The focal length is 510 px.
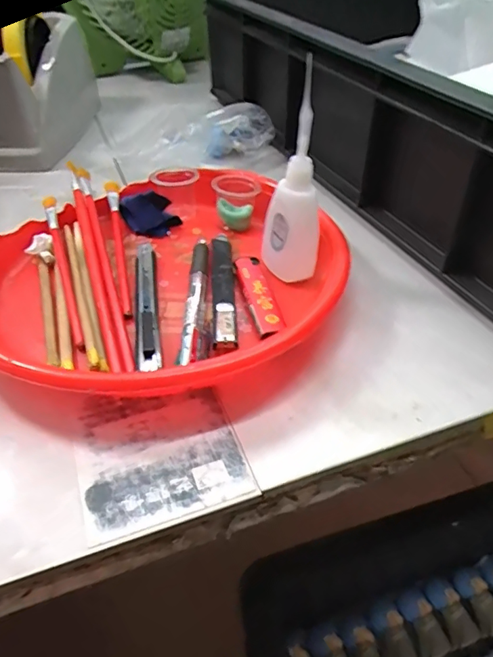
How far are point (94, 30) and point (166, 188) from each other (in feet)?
1.440

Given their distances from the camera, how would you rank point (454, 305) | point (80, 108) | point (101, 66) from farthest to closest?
point (101, 66) → point (80, 108) → point (454, 305)

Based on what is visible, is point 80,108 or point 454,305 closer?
point 454,305

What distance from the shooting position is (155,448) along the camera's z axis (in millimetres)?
261

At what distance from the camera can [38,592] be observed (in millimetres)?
225

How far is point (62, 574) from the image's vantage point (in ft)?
0.728

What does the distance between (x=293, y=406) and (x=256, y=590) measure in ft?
0.521

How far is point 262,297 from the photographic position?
33.2 centimetres

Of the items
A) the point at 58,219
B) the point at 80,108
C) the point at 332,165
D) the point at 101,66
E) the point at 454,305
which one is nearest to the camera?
the point at 454,305

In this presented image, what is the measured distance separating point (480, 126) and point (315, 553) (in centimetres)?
29.6

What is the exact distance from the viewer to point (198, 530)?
0.781ft

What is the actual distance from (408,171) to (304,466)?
0.764ft

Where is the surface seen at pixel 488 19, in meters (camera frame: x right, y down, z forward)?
(0.176, -0.225, 0.371)

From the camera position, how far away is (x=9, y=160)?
1.709ft

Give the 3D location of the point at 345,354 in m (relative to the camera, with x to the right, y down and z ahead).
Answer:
(0.061, 0.016, 0.314)

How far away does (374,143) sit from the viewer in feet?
1.264

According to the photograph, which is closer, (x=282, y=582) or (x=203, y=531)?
(x=203, y=531)

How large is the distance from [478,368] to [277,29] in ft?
1.157

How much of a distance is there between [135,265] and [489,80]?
0.264m

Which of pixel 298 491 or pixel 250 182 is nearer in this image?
pixel 298 491

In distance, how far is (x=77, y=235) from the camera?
0.394 meters

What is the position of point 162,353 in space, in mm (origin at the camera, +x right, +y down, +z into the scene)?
(-51, 16, 309)

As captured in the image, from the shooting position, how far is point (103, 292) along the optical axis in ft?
1.111
